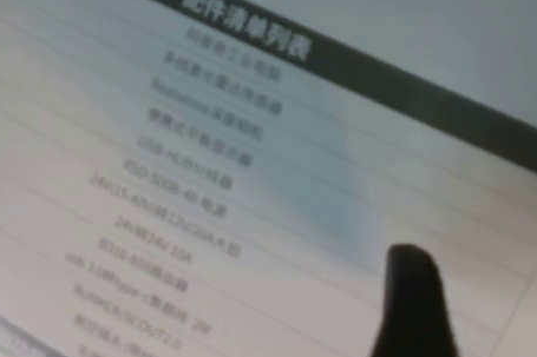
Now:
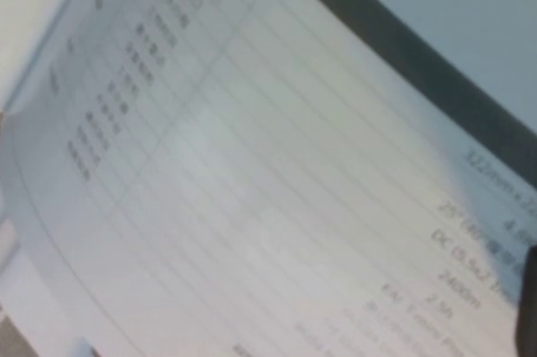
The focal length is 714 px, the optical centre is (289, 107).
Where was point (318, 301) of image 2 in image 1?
[4, 307]
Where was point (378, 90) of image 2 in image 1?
[1, 107]
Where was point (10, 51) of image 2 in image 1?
out of view
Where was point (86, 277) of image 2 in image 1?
out of view
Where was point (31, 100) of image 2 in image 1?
out of view
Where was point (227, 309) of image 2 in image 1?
out of view
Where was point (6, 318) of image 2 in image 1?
out of view
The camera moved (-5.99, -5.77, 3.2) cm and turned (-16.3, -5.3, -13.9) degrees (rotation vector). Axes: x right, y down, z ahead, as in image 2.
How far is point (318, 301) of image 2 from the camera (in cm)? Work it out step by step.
Same point in image 1: (4, 307)
Lens distortion: small
Without the rotation = (4, 307) rotated by (16.3, 5.3, 13.9) degrees = (70, 36)
Disparity in y = 36 − 301 = -265 px
Pixels from centre = 36 − 107 = -71 px
Depth = (focal length × move down − pixels from centre × move ahead) / disparity = (714 × (-5.77) − (-71) × 3.2) / (-265) = (-4119.78 − (-227.2)) / (-265) = -3892.58 / (-265) = 14.7 cm
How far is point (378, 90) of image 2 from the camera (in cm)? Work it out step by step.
Same point in image 1: (1, 107)
Lens distortion: small
Without the rotation = (1, 107) rotated by (16.3, 5.3, 13.9) degrees = (95, -161)
Disparity in x = 95 − 378 = -283 px
Pixels from centre = 95 − 289 = -194 px
Depth = (focal length × move right − pixels from centre × move ahead) / disparity = (714 × (-5.99) − (-194) × 3.2) / (-283) = (-4276.86 − (-620.8)) / (-283) = -3656.06 / (-283) = 12.9 cm
